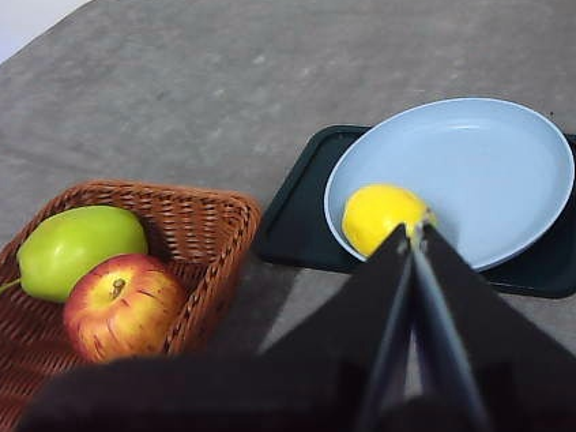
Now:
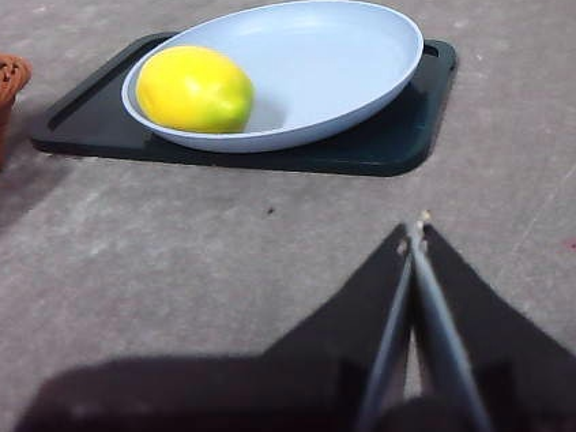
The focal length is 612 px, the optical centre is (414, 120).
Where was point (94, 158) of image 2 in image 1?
[308, 270]
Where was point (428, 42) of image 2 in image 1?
[571, 139]
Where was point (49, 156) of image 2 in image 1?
[272, 266]
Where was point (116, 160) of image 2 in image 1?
[326, 272]
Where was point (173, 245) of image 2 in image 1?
hidden
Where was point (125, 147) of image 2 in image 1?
[333, 262]
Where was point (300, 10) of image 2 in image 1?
[452, 108]
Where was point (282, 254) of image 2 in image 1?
hidden
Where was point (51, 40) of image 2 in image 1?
[238, 130]
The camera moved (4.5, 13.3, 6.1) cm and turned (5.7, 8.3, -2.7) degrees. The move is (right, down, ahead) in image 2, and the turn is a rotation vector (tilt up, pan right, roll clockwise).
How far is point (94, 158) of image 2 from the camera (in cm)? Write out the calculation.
Match in image 1: (308, 270)
Lens distortion: small
With the camera's turn undone = (308, 270) rotated by (-5.7, -8.3, 2.7) degrees = (200, 336)
Disparity in y = 336 − 158 = 178 px
Pixels from centre = 336 − 120 = 216 px
Depth = (focal length × move down − pixels from centre × move ahead) / disparity = (612 × 13.3 − 216 × 6.1) / 178 = (8139.6 − 1317.6) / 178 = 6822 / 178 = 38.3 cm
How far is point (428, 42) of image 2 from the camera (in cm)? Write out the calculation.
Match in image 1: (571, 139)
Lens distortion: small
With the camera's turn undone = (571, 139) rotated by (-5.7, -8.3, 2.7) degrees = (478, 204)
Disparity in y = 204 − 42 = 162 px
Pixels from centre = 204 − 120 = 84 px
Depth = (focal length × move down − pixels from centre × move ahead) / disparity = (612 × 13.3 − 84 × 6.1) / 162 = (8139.6 − 512.4) / 162 = 7627.2 / 162 = 47.1 cm
